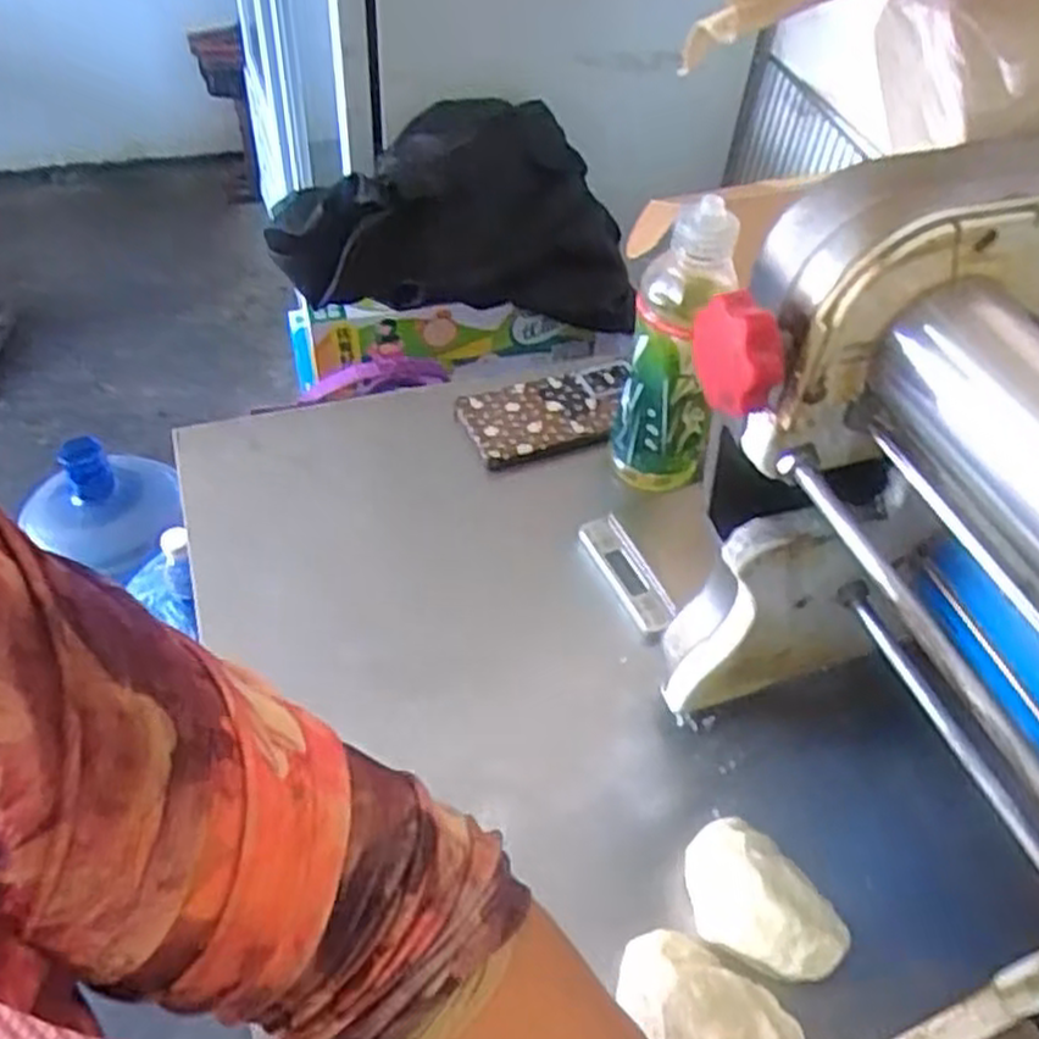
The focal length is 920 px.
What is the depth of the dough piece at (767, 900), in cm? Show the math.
Edges: (694, 837), (829, 976)
True size across the line of sight: about 10.5 cm
Size in the image = sqrt((829 - 694)^2 + (976 - 837)^2) = 194 px
Distance = focal length * true size / size in the image = 920 * 10.5 / 194 = 49.8 cm
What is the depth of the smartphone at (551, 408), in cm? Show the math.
Edges: (456, 417), (627, 376)
True size across the line of sight: about 14.7 cm
Size in the image = sqrt((627 - 456)^2 + (417 - 376)^2) = 176 px
Distance = focal length * true size / size in the image = 920 * 14.7 / 176 = 76.8 cm
